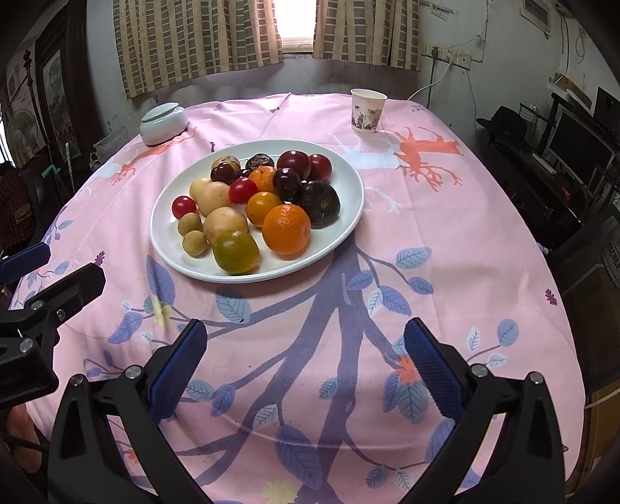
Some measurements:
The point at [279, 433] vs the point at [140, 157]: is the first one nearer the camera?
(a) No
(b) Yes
b
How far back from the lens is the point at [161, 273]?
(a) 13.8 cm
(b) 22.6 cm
b
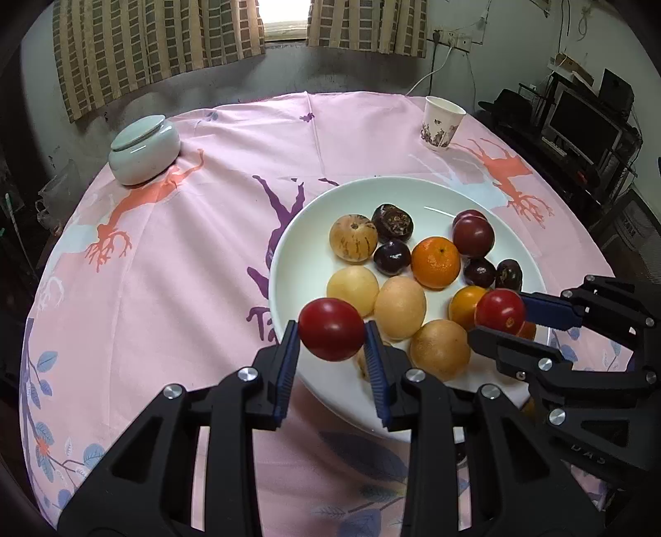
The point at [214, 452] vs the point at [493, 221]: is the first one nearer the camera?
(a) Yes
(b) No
a
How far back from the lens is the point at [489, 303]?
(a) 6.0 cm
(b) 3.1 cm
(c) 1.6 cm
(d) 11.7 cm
d
